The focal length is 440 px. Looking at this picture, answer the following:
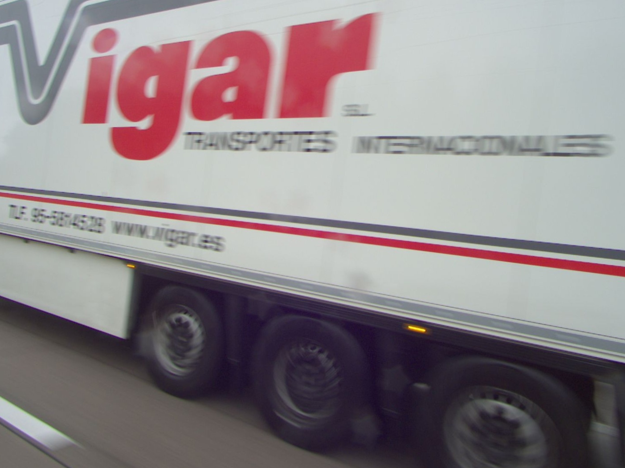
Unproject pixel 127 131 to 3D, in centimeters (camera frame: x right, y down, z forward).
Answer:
(-176, -94, 416)

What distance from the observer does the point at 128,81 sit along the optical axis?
13.8 feet

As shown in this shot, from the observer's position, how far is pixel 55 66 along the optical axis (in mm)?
4898

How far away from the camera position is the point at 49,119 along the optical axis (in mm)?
4808

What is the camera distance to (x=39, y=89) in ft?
16.2

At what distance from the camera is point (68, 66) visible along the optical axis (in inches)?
185

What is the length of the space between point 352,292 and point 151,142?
2363 mm

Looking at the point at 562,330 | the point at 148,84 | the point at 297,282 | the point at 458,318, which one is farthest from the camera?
the point at 148,84

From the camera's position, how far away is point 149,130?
4.02 metres

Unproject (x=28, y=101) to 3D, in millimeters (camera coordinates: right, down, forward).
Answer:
(-3272, -1471, 5035)

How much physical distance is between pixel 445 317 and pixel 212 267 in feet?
6.08

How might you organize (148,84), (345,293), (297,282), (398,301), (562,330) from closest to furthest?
(562,330), (398,301), (345,293), (297,282), (148,84)

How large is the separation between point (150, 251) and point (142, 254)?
9cm

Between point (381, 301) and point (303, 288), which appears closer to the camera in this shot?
point (381, 301)

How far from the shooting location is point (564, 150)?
2429 mm

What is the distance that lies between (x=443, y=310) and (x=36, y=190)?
14.6 ft

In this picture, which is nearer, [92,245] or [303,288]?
[303,288]

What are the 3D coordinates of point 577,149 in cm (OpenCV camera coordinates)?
(142, -44, 239)

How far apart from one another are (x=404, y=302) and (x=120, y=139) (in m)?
3.13

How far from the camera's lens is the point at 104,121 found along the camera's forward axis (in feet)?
14.2

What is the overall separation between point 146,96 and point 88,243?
1.50 metres

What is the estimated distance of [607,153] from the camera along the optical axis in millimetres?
2323
